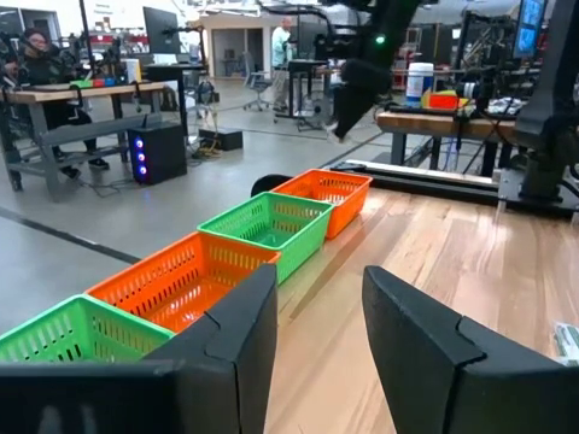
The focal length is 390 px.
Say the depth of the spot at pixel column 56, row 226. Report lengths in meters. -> 2.619
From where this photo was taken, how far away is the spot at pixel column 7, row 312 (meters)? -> 1.734
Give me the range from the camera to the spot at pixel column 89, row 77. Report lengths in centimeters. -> 323.0
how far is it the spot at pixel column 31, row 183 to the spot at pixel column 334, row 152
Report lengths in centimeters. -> 298.5
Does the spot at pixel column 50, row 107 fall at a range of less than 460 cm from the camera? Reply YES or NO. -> YES
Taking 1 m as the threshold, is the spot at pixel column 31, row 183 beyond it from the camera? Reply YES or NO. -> YES
